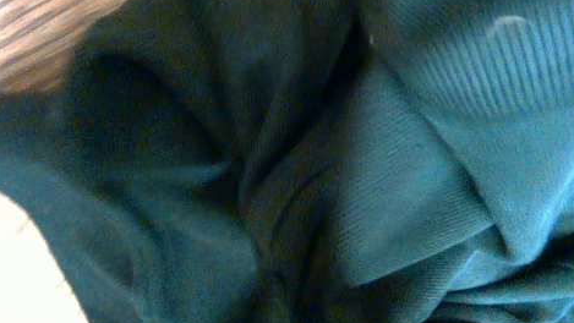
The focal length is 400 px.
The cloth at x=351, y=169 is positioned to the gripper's right.
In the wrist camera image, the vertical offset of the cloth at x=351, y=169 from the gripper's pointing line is 2.1 cm up.
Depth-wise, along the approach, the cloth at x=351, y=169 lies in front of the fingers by 2.2 cm.
